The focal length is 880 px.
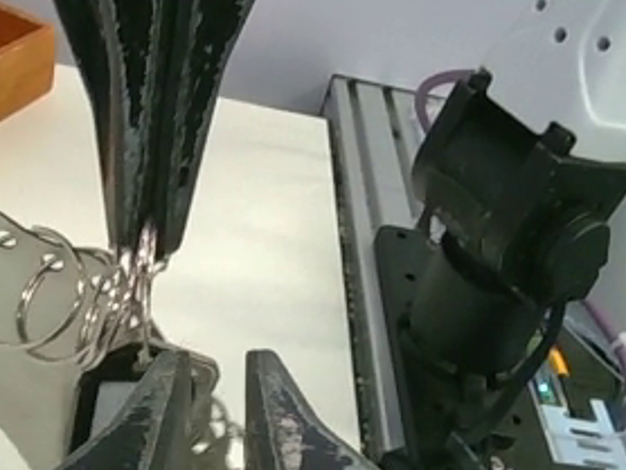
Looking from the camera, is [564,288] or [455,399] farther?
[455,399]

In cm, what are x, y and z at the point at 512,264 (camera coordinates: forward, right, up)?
(38.6, 8.4, -1.3)

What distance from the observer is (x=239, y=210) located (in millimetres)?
539

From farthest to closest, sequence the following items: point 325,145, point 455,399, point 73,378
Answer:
point 325,145
point 455,399
point 73,378

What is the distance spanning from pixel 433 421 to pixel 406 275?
0.366 ft

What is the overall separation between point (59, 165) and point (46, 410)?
0.391 meters

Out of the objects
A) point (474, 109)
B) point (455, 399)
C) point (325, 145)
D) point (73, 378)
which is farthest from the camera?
point (325, 145)

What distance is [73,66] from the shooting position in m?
0.643

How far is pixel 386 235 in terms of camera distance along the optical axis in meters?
0.536

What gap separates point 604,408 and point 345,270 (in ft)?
0.525

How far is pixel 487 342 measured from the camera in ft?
1.427

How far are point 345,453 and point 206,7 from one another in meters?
0.070

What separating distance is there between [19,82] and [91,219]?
12.0 cm

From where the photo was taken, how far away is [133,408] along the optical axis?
113 millimetres

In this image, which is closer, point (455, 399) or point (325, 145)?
point (455, 399)

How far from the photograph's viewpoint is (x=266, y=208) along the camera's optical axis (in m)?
0.549

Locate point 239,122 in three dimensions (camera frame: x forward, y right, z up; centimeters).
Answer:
(62.6, -5.3, 8.0)

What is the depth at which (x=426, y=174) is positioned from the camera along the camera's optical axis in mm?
408

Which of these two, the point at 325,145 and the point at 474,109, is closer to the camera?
the point at 474,109

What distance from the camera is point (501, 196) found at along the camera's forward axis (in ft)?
1.246

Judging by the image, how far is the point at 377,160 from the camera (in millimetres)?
629

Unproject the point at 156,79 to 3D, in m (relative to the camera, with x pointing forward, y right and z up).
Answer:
(0.138, -0.025, 0.024)

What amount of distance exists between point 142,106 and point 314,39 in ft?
1.886
